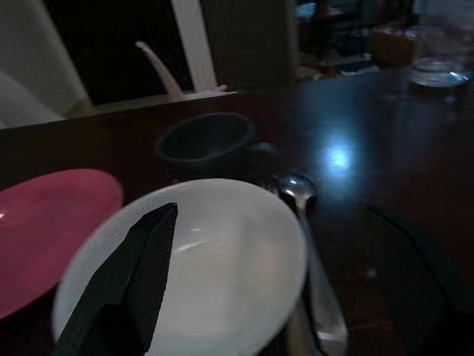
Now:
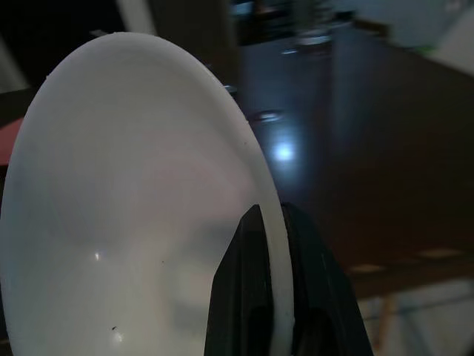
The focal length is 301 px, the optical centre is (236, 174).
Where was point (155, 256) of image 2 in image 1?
out of view
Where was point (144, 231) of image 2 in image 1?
out of view
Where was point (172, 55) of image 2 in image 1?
moved
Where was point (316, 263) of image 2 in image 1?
on the gripper
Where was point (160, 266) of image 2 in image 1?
out of view
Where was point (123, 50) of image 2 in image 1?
moved
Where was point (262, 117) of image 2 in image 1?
hidden
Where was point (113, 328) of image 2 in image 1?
out of view
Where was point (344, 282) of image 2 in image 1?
on the gripper
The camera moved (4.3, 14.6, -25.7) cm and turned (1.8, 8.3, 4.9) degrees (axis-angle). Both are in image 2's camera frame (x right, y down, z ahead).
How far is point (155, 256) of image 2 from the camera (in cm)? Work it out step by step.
In image 1: out of view, so can't triangulate
Estimated depth ≈ 13.7 cm
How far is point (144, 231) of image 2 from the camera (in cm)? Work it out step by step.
In image 1: out of view, so can't triangulate
Estimated depth ≈ 13.8 cm
